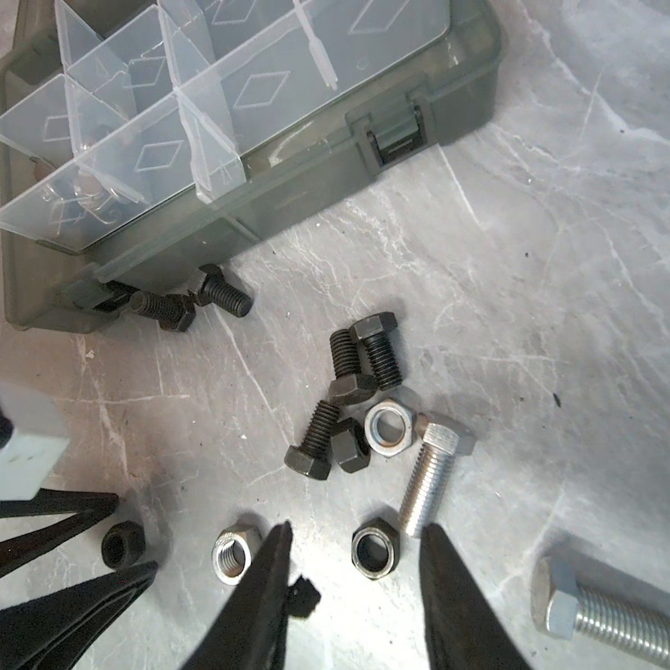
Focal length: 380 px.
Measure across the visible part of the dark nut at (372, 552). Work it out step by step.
Real size ≈ 2.3 cm
Endpoints: (357, 568), (395, 530)
Size in the image = √((395 - 357)² + (568 - 530)²) = 54 px
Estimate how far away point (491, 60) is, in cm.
15.6
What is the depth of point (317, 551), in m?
0.192
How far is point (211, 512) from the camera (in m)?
0.214
